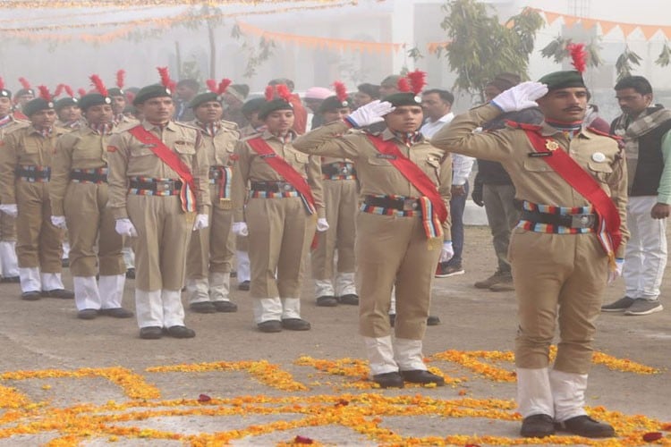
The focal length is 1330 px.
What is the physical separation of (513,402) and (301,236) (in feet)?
11.9

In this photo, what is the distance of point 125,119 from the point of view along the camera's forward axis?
41.6 feet

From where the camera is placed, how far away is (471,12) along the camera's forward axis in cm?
2084

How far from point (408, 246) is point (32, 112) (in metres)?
6.09

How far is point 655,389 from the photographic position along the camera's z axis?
8.52 m

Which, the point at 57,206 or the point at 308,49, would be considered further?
the point at 308,49

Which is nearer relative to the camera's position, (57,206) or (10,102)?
(57,206)

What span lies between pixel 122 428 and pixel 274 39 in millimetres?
31184

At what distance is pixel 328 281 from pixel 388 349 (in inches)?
160

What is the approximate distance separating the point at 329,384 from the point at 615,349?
2.50m

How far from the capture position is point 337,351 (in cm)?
1002

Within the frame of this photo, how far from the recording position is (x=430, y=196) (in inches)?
347

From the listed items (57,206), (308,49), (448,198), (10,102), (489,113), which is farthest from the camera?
(308,49)

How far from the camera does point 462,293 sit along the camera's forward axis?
13.3m

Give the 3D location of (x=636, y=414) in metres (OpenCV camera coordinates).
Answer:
(1.75, 1.11, 7.71)

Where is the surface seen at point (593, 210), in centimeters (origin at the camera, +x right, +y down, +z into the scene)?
(141, -7, 723)

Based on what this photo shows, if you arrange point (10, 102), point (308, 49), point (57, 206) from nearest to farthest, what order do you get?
1. point (57, 206)
2. point (10, 102)
3. point (308, 49)

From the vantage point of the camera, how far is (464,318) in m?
11.7

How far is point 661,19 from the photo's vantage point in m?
31.6

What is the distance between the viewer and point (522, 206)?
7387 mm

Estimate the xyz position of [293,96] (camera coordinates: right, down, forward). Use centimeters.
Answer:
(-44, -133, 1393)

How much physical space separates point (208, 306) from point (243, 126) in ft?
14.9
